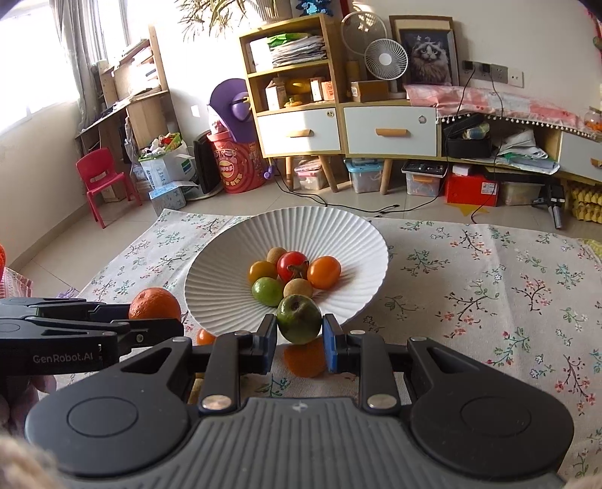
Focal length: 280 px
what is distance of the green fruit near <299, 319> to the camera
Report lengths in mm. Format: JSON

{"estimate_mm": 131}

